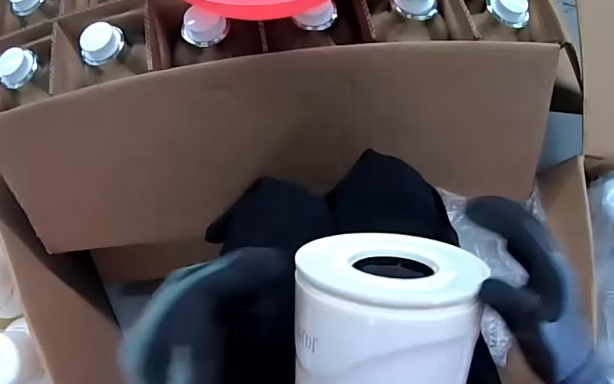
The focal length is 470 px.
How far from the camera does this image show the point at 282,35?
0.532m

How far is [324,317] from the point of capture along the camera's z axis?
0.882ft

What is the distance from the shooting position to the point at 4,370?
0.512 meters

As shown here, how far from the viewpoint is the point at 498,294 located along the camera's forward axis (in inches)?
9.97

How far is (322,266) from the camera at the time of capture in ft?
0.965

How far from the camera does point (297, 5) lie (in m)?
0.458

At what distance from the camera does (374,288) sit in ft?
0.891

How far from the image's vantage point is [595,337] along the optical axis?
1.737 feet

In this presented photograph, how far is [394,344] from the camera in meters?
0.262
